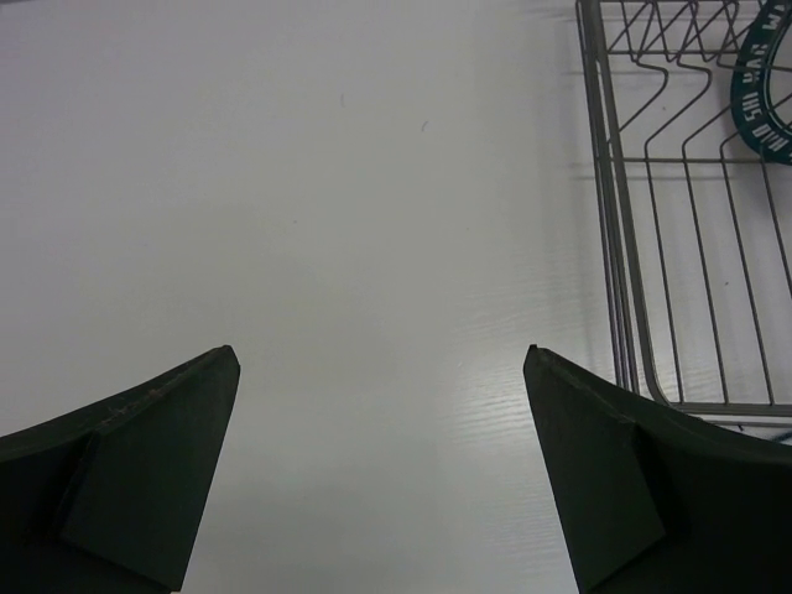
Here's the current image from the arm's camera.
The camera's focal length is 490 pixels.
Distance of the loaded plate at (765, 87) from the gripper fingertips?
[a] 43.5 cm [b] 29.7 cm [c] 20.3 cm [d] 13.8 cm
[a]
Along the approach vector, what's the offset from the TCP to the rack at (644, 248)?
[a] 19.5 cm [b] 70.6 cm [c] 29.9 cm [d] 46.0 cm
[a]
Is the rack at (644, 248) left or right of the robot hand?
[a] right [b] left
[a]
